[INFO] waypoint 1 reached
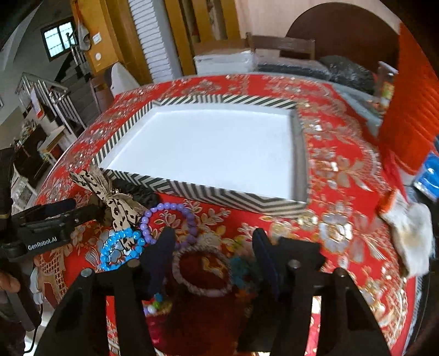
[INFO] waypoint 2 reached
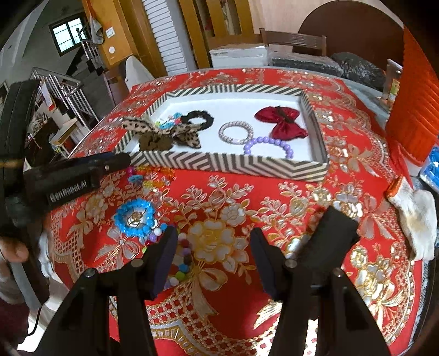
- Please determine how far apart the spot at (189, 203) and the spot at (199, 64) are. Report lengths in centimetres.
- 118.3 centimetres
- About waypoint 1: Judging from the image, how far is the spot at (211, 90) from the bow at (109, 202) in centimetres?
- 40.0 centimetres
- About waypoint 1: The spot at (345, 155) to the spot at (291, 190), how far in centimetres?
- 13.8 centimetres
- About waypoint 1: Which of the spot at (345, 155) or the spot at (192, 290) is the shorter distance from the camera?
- the spot at (192, 290)
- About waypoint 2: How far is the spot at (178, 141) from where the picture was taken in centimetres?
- 26.8 centimetres
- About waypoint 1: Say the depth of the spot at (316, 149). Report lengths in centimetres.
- 22.6 centimetres
